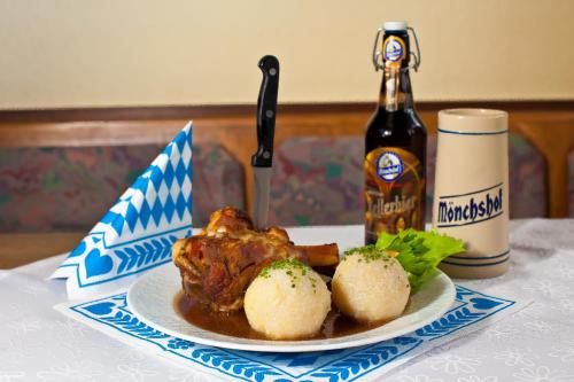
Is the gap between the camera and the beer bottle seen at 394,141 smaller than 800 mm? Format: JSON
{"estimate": false}

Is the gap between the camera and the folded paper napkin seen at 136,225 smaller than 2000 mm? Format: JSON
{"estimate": true}

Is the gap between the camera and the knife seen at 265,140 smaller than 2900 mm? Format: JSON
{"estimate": true}

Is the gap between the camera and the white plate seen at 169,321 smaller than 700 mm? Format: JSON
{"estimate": false}

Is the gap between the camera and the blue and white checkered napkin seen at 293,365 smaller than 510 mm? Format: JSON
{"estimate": false}

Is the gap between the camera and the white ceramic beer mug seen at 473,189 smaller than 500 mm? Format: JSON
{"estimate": false}

